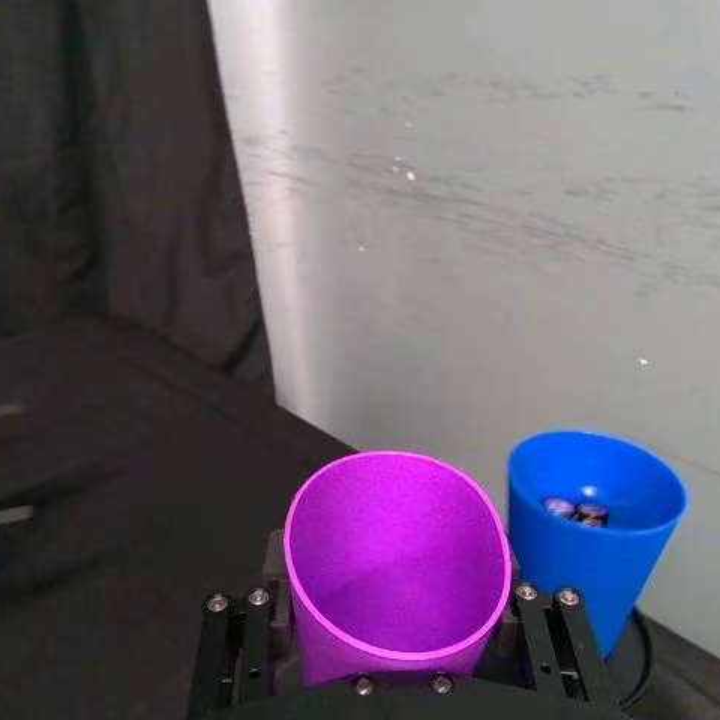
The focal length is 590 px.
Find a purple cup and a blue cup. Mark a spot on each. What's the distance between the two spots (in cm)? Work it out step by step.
Purple cup: pixel (396, 546), depth ~ 17.0 cm
Blue cup: pixel (576, 465), depth ~ 25.2 cm
Difference in the image plane ~ 8.5 cm
Depth difference = 25.2 - 17.0 = 8.2 cm
Straight-line distance = sqrt(difference in the image plane**2 + depth difference**2) = sqrt(8.5**2 + 8.2**2) = 11.8 cm
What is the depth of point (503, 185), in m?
0.643
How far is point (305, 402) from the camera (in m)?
1.094
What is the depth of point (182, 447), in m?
0.537
